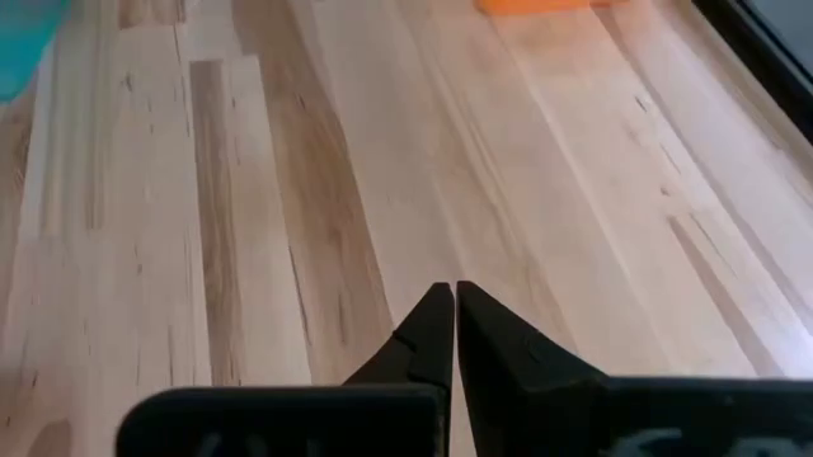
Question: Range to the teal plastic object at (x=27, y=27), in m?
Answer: 0.250 m

